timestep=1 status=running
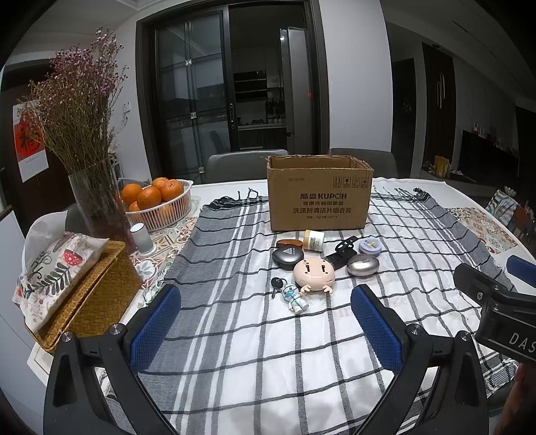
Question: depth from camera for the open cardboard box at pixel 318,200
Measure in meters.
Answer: 0.429 m

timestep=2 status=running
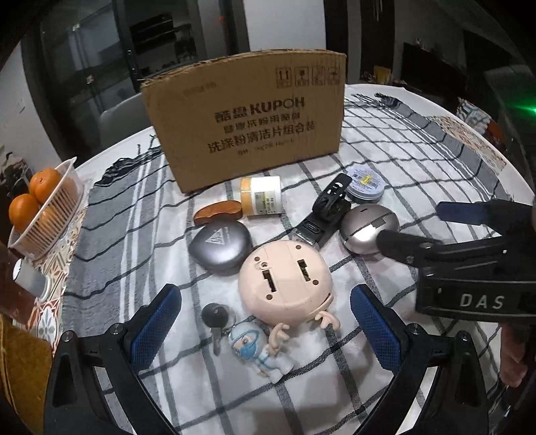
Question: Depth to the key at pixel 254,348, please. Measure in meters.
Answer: 0.120 m

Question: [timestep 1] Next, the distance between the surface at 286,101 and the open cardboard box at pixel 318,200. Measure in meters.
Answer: 1.508 m

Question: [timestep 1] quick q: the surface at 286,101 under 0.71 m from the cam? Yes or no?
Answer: no

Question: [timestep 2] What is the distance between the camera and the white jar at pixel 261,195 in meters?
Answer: 0.194 m

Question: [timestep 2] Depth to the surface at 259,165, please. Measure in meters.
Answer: 0.255 m

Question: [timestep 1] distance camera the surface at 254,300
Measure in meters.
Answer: 0.315 m

